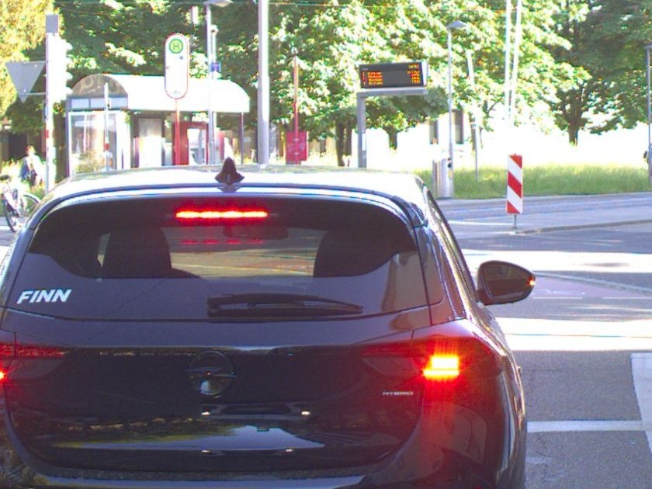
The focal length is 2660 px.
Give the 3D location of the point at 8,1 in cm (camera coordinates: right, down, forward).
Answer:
(-759, -577, 6356)

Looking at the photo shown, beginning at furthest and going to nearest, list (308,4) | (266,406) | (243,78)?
(308,4) → (243,78) → (266,406)

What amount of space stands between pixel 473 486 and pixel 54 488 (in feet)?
3.61

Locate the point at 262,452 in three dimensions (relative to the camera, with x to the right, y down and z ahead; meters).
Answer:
(-0.17, 0.54, 6.95)

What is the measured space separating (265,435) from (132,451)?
35cm

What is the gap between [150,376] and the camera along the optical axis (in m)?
6.96

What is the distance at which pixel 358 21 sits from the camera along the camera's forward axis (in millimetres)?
75444

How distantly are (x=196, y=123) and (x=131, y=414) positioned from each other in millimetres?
56784

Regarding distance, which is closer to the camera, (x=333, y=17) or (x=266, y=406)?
(x=266, y=406)

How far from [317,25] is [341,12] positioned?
1249 millimetres

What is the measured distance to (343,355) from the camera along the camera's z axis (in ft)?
23.0

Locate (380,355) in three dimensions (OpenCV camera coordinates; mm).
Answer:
(145, 291, 7051)

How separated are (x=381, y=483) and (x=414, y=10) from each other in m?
72.8

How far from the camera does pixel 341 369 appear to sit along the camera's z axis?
696cm

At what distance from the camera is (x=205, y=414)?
6.94 m

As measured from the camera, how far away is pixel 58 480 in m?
6.93

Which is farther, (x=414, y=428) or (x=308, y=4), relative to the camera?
(x=308, y=4)

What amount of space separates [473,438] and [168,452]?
80 cm

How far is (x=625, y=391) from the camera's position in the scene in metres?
16.4

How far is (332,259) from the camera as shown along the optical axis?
7.28 m

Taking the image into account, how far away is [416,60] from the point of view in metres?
77.0

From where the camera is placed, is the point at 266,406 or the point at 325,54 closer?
the point at 266,406

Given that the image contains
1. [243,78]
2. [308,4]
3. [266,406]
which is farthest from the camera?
[308,4]
